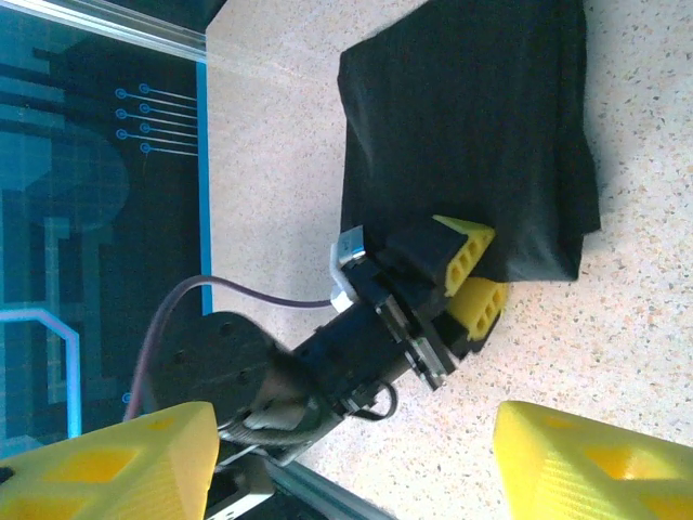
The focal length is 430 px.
1. From the jaws, how far left or right is the black cloth at 462,98? Use a full sentence.
Relative to the jaws, the side-to-side position of the black cloth at 462,98 is 82 mm right.
2. By how much should the gripper move forward to bring its tips level with the black cloth at 462,98? Use a full sentence.
The axial distance from the jaws to the black cloth at 462,98 is 265 mm.
